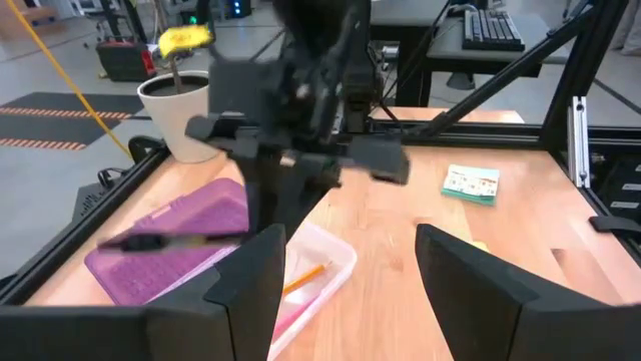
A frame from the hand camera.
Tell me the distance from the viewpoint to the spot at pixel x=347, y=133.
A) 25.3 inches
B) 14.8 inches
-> A) 25.3 inches
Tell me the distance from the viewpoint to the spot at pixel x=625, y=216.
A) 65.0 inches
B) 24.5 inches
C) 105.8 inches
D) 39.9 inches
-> B) 24.5 inches
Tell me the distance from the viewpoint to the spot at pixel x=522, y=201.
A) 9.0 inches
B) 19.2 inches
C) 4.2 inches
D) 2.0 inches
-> B) 19.2 inches
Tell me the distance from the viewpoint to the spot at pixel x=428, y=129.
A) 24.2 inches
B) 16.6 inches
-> A) 24.2 inches
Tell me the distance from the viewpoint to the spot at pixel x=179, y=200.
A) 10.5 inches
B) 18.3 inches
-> B) 18.3 inches
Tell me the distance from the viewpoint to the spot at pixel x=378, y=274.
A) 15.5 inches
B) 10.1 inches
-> A) 15.5 inches
